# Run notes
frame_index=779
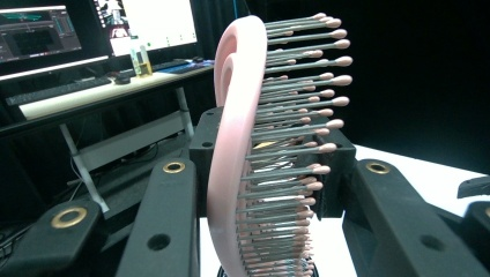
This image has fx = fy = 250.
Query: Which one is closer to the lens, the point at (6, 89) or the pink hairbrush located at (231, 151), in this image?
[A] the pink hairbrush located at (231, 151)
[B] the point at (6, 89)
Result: A
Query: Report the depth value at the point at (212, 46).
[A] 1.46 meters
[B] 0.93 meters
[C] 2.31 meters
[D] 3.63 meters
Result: C
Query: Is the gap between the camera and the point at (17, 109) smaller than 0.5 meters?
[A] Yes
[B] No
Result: B
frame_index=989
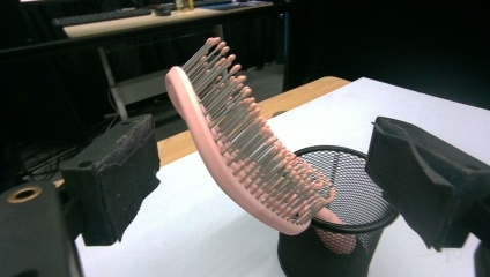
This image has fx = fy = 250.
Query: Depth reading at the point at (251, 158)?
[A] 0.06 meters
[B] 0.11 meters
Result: B
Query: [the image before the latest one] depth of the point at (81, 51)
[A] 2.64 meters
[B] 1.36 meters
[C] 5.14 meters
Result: B
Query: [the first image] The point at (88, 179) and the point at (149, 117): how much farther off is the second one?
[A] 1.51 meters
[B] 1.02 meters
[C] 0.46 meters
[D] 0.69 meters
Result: C
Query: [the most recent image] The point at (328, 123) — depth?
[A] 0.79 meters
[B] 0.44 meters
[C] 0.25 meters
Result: B
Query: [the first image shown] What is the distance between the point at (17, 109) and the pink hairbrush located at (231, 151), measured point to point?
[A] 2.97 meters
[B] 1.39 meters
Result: B
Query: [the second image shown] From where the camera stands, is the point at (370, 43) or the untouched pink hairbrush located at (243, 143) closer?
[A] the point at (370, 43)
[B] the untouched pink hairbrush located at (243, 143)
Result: B
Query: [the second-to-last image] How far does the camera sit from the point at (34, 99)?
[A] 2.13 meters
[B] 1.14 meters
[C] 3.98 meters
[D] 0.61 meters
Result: B
